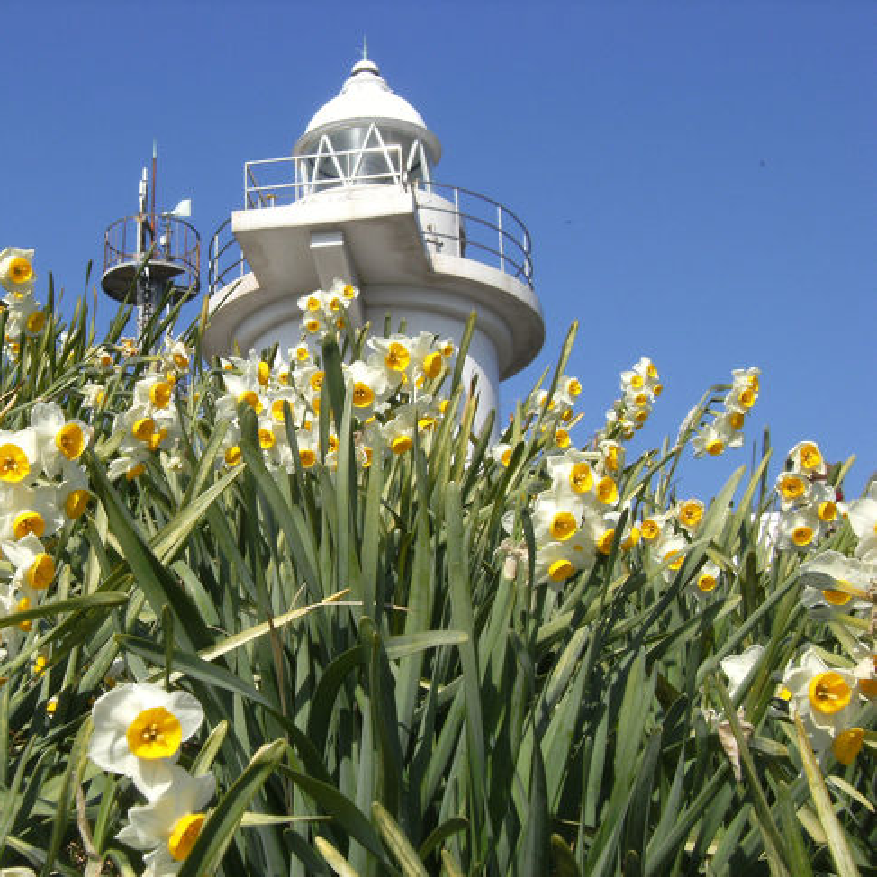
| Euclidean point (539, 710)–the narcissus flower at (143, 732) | 181 mm |
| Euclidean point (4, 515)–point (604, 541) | 231 mm |
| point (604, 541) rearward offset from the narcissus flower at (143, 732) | 145 mm |
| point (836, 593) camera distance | 605 mm |
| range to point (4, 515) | 578 mm |
